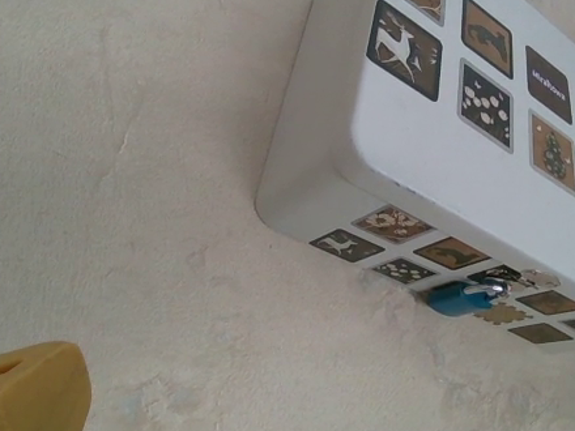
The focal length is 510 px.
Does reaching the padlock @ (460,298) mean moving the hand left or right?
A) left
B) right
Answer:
B) right
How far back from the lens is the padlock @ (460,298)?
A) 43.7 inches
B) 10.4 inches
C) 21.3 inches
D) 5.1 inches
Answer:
B) 10.4 inches
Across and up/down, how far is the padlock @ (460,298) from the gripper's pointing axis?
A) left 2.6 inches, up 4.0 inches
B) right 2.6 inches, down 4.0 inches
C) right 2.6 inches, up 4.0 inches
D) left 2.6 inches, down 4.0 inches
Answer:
B) right 2.6 inches, down 4.0 inches
